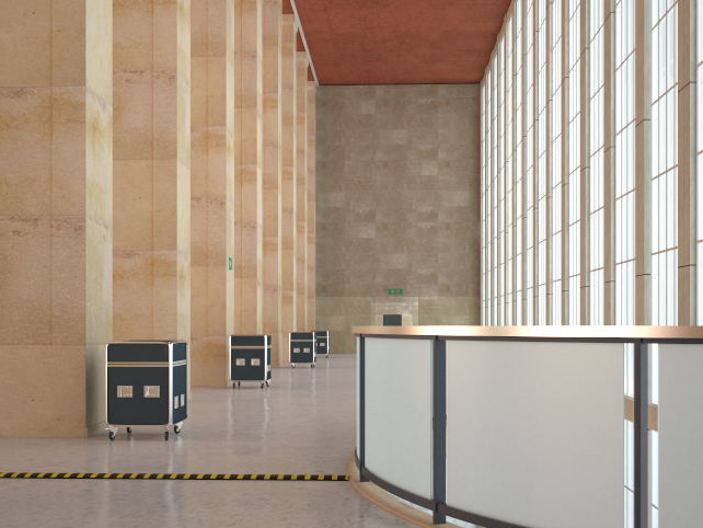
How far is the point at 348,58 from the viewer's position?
2254 inches

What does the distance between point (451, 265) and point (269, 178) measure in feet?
75.5

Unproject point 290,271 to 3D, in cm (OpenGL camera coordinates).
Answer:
(-304, -37, -4843)

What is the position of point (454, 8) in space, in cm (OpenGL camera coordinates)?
(506, 1247, -4838)

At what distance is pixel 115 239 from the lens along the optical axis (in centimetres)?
2218

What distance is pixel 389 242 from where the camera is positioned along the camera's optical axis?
62.8 metres

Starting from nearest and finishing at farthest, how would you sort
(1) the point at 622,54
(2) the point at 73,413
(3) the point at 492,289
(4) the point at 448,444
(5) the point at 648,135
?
(4) the point at 448,444, (2) the point at 73,413, (5) the point at 648,135, (1) the point at 622,54, (3) the point at 492,289

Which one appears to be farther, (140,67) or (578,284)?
(578,284)

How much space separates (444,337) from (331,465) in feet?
14.4

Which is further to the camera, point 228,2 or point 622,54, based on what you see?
point 228,2

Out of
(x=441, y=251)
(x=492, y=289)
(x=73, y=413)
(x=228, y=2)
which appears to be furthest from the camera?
(x=441, y=251)

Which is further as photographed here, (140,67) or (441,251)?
(441,251)

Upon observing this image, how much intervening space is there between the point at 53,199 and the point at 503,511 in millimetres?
10343

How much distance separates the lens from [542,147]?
37964mm

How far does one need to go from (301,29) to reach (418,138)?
46.9 feet

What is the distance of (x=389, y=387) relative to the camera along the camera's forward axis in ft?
31.5

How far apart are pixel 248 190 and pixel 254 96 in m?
3.39

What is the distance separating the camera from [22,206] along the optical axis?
15.6m

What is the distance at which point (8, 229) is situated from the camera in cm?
1556

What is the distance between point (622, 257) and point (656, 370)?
4138mm

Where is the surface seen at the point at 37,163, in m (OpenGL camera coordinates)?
(-5.02, 1.60, -15.60)

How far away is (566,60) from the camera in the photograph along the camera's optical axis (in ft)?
106

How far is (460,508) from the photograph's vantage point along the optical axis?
8.13 m
